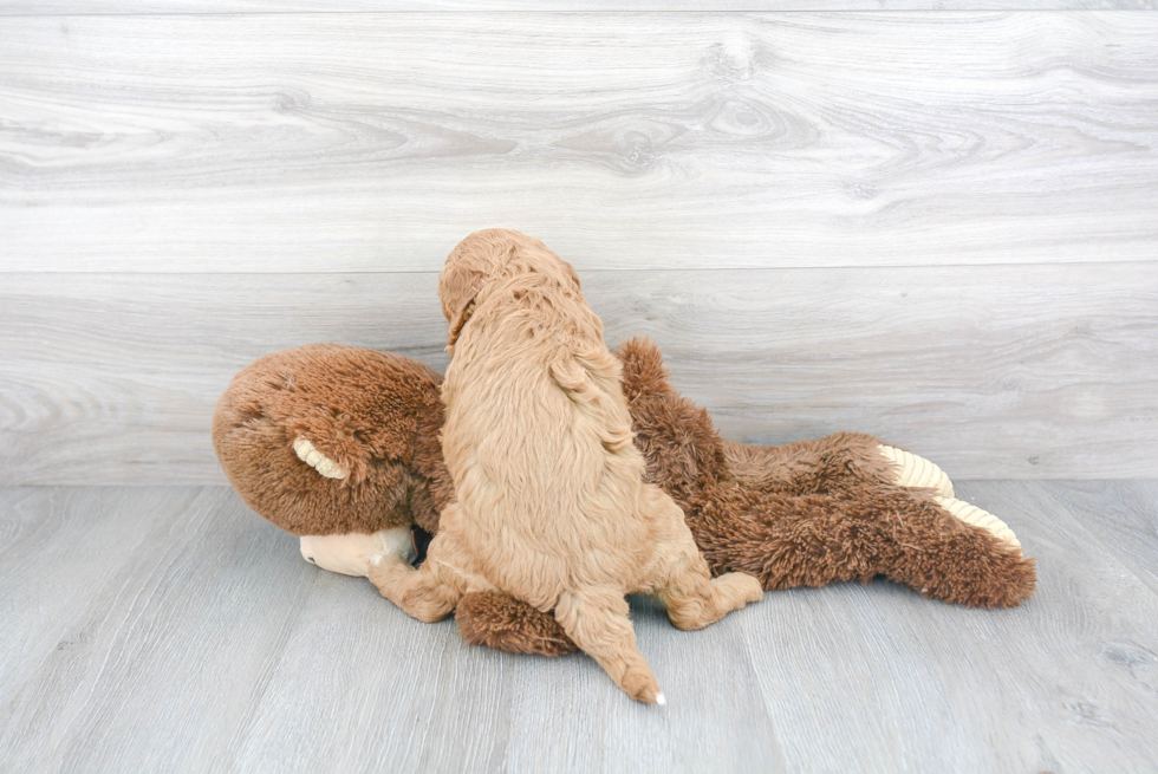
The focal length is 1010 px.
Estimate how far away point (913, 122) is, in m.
0.811
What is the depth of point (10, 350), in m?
0.871
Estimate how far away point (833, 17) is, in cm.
78.8
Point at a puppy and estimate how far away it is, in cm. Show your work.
Position in the image: (551, 470)
Opposite edges: (469, 236), (632, 697)
Span in the image = √((632 - 469)² + (697 - 236)²) = 489 px
True span ≈ 32.2 cm
Depth = focal length × true span / span in the image = 1010 × 32.2 / 489 = 66.5 cm
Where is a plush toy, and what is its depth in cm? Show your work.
Position in the image: (727, 493)
Opposite edges: (213, 434), (1016, 540)
Span in the image = √((1016 - 213)² + (540 - 434)²) = 810 px
True span ≈ 59.8 cm
Depth = focal length × true span / span in the image = 1010 × 59.8 / 810 = 74.6 cm
